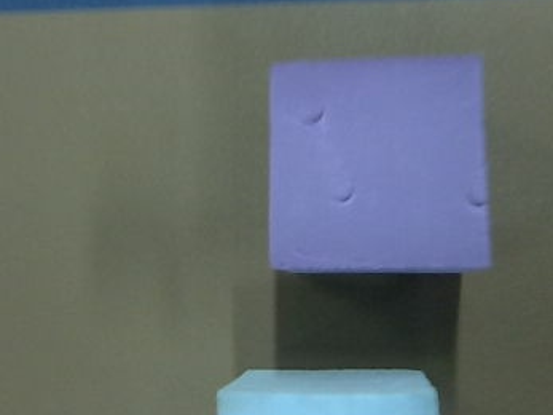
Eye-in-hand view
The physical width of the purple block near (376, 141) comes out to 2.4 inches.
